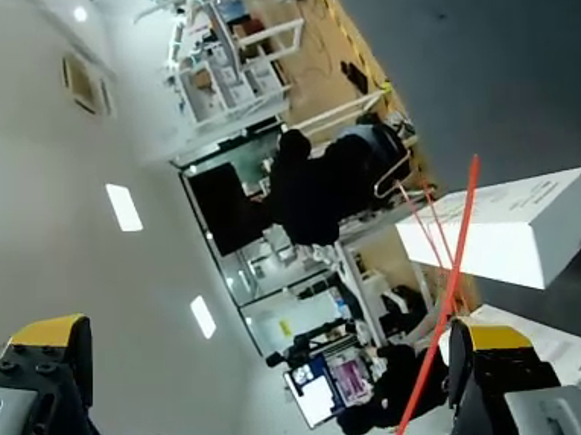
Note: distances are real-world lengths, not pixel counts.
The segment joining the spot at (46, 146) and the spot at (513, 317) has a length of 3187 millimeters.
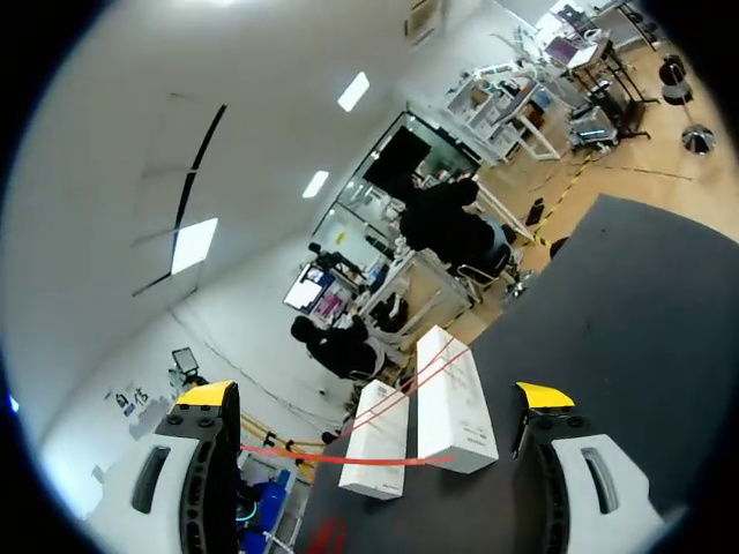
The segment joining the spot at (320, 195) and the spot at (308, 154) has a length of 1890 millimeters.
